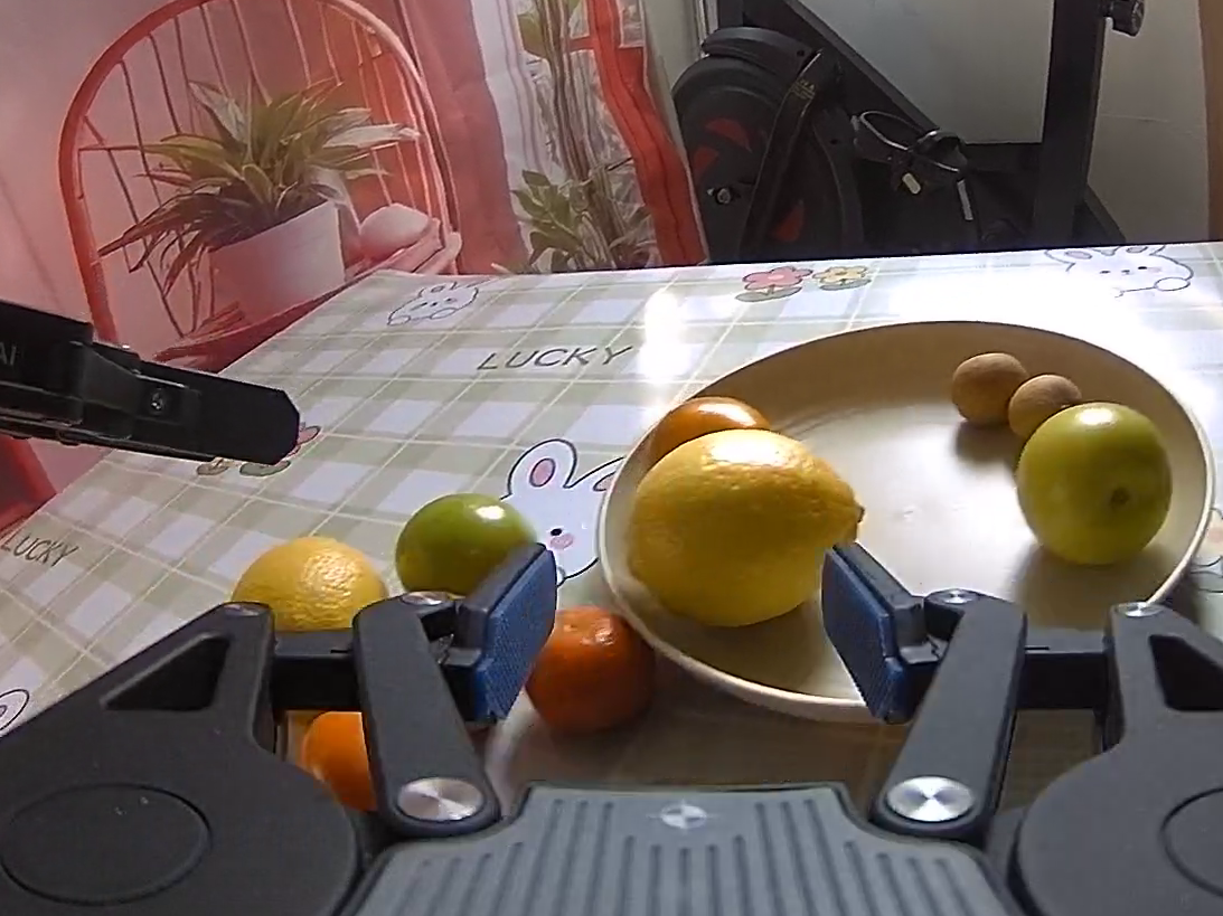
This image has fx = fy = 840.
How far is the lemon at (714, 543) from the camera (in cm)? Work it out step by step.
True span ~ 5.7 cm
Endpoints: (670, 610), (786, 436)
Span in pixels = sqrt((786 - 670)**2 + (610 - 436)**2) = 209 px
Distance from the camera = focal length * true span / span in pixels = 840 * 5.7 / 209 = 22.9 cm
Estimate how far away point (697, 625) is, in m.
0.227
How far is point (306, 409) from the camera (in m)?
0.465
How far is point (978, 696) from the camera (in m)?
0.073
